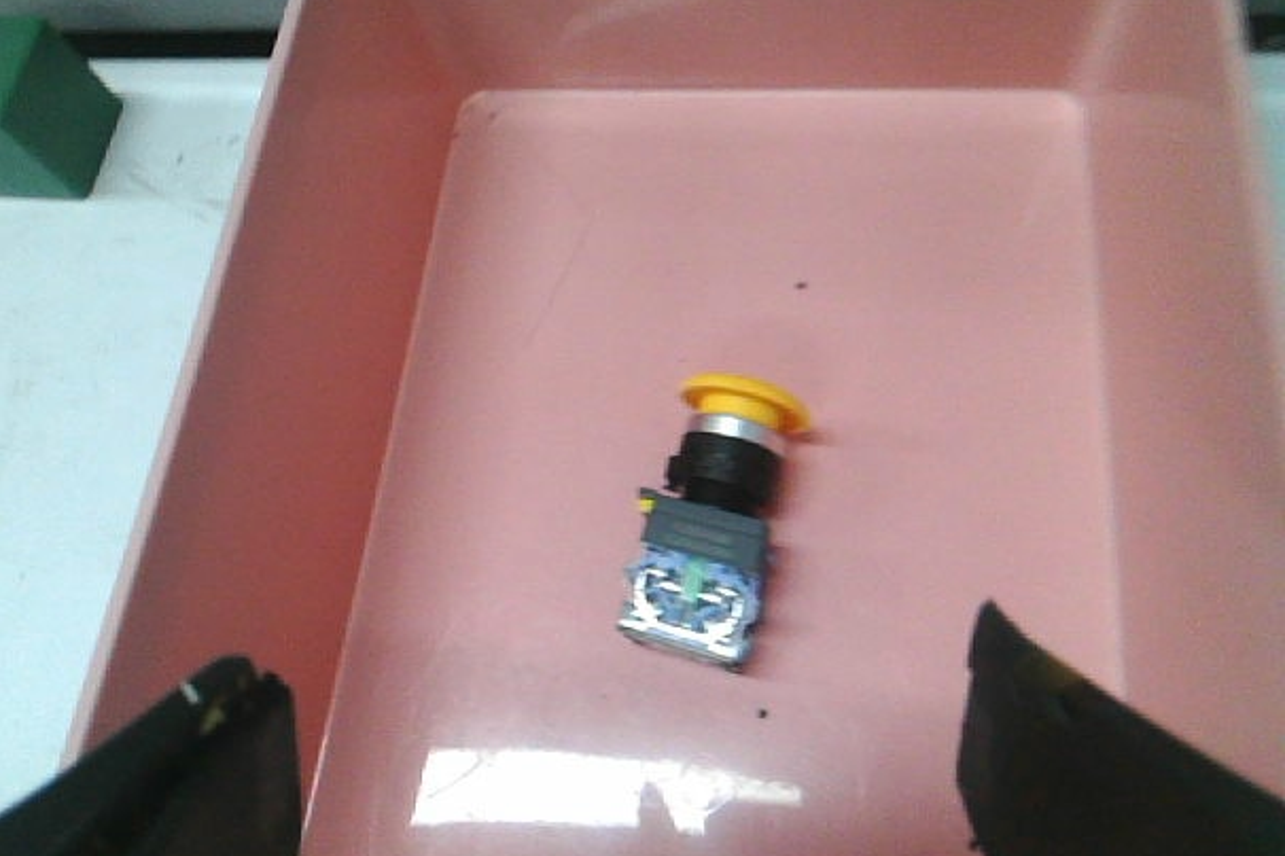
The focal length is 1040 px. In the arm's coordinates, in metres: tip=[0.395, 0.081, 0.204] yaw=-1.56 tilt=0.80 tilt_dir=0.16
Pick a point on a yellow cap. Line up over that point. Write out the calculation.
Yellow cap: pixel (749, 399)
Spot straight below the gripper: (735, 838)
Error right in the picture ≈ 0.014 m
Error up in the picture ≈ 0.112 m
Picture right, in the arm's axes = (cos(yaw), sin(yaw)) = (cos(-1.56), sin(-1.56)) = (0.011, -1.000)
Picture up, in the arm's axes = (-sin(yaw), cos(yaw)) = (1.000, 0.011)
Move = error right × picture right + error up × picture up = 0.014 × (0.011, -1.000) + 0.112 × (1.000, 0.011) = (0.112, -0.013) m
Target = tip + move = (0.395, 0.081) + (0.112, -0.013) = (0.507, 0.068) m
Distance to move = √(0.112² + (-0.013)²) = 0.113 m
Lined up to begin with (within 0.02 m)? 0.113 ≥ 0.02, so no
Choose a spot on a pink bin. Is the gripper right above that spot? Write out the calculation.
Pink bin: pixel (934, 193)
Spot straight below the gripper: (735, 838)
Error right in the picture ≈ 0.078 m
Error up in the picture ≈ 0.194 m
Picture right, in the arm's axes = (cos(yaw), sin(yaw)) = (cos(-1.56), sin(-1.56)) = (0.011, -1.000)
Picture up, in the arm's axes = (-sin(yaw), cos(yaw)) = (1.000, 0.011)
Move = error right × picture right + error up × picture up = 0.078 × (0.011, -1.000) + 0.194 × (1.000, 0.011) = (0.195, -0.076) m
Target = tip + move = (0.395, 0.081) + (0.195, -0.076) = (0.590, 0.005) m
Distance to move = √(0.195² + (-0.076)²) = 0.209 m
Lined up (within 0.02 m)? 0.209 ≥ 0.02, so no
